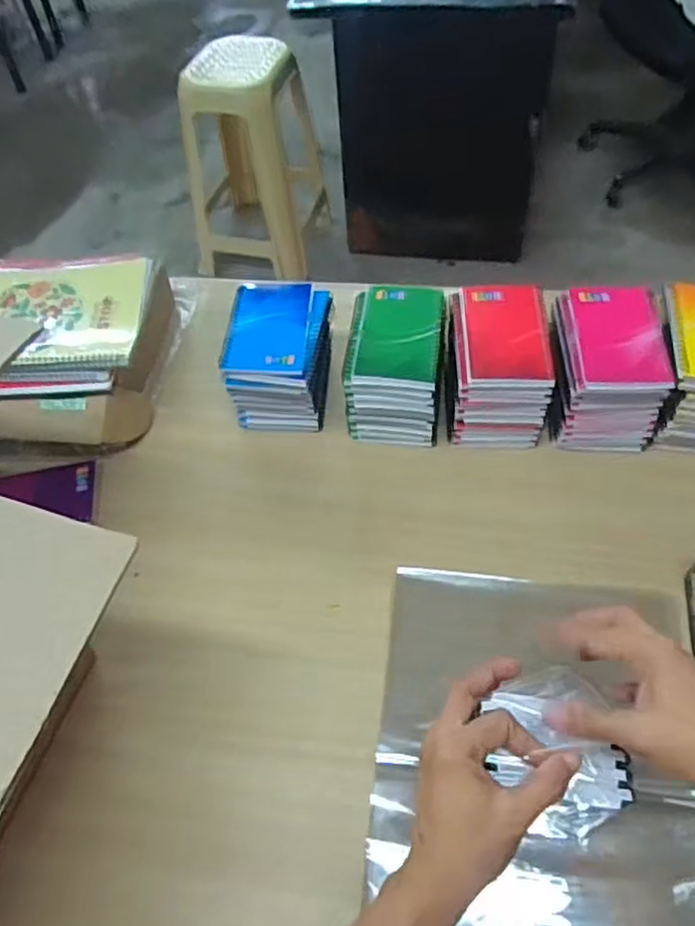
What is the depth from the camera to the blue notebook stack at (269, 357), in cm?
74.2
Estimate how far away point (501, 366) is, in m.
0.66
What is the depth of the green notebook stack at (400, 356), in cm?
71.8
